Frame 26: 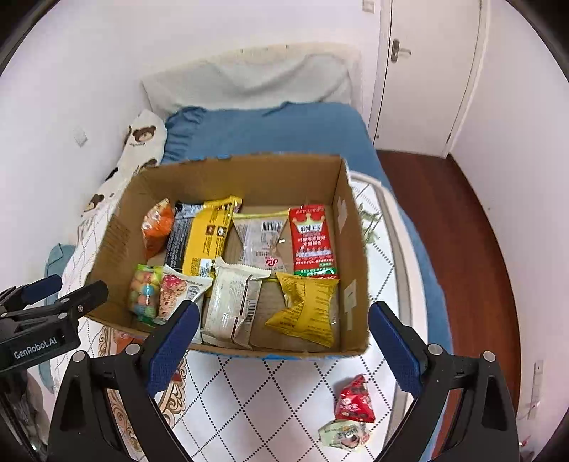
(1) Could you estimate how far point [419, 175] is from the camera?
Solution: Depth: 1330mm.
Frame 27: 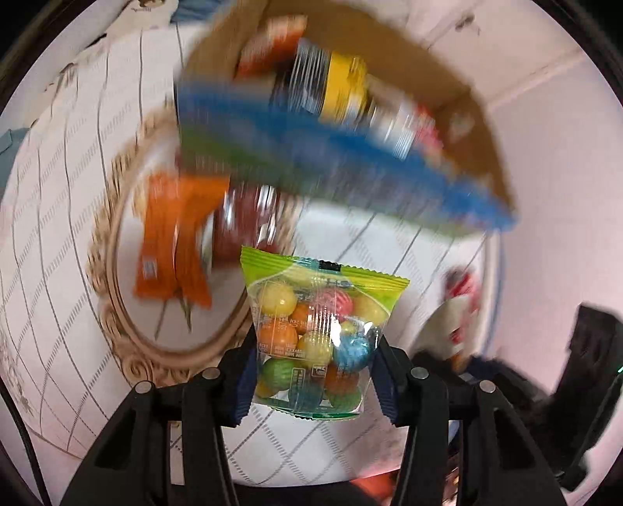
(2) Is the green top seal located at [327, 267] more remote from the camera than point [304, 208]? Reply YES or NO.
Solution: NO
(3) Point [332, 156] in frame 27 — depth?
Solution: Depth: 148mm.
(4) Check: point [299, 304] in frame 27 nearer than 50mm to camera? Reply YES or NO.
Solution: NO
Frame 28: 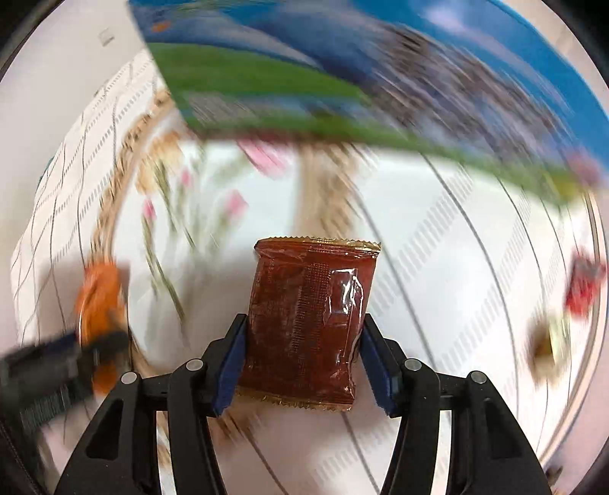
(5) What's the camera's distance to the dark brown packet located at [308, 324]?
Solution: Maybe 91mm.
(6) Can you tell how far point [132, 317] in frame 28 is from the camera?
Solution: Roughly 122mm from the viewpoint.
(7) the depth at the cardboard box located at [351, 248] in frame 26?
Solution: Around 221mm.
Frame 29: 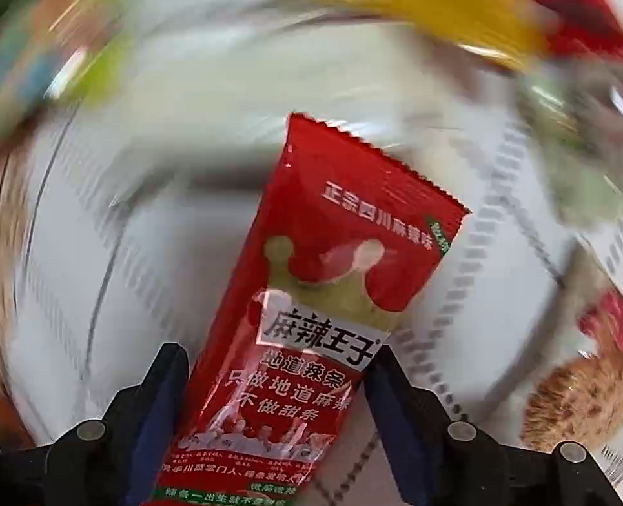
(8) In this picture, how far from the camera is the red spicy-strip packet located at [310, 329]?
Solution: The depth is 88mm.
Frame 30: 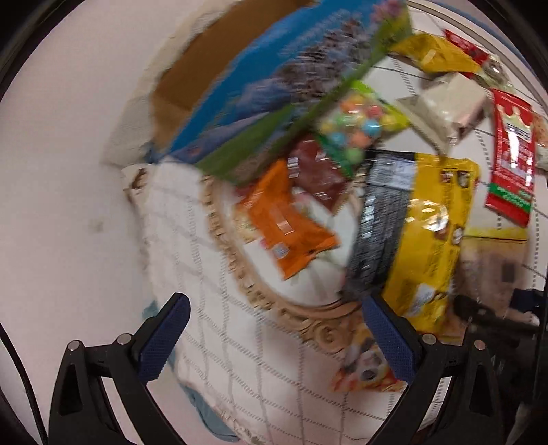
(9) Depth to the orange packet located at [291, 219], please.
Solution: Around 187mm.
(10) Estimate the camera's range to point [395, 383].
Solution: Roughly 107mm from the viewpoint.
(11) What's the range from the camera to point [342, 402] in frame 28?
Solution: 85mm or so.
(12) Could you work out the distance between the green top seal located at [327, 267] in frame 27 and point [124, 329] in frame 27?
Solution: I'd say 187mm.
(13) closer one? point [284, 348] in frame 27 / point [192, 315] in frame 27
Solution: Point [284, 348] in frame 27, by the look of it.
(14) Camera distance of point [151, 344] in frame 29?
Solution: That's 133mm.
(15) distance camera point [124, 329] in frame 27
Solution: About 154mm from the camera.
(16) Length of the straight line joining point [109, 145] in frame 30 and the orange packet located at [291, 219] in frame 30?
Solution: Close to 1489mm.
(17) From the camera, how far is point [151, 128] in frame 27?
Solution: 167mm from the camera.
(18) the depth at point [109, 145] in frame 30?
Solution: Its depth is about 987mm.
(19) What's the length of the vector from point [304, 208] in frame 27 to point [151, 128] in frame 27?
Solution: They're about 178mm apart.
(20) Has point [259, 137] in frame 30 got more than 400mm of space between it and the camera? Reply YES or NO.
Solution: NO
